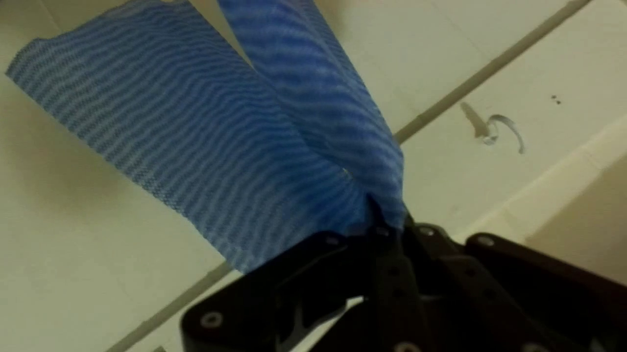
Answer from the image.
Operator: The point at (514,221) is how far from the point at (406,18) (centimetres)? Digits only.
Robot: 21.3
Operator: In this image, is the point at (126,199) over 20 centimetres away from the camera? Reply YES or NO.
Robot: YES
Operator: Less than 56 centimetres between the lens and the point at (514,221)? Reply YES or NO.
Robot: YES
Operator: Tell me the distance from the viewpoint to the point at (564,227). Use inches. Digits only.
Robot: 11.7
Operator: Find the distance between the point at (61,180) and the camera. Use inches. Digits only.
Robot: 15.6
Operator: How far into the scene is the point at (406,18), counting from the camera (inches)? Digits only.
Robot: 13.8
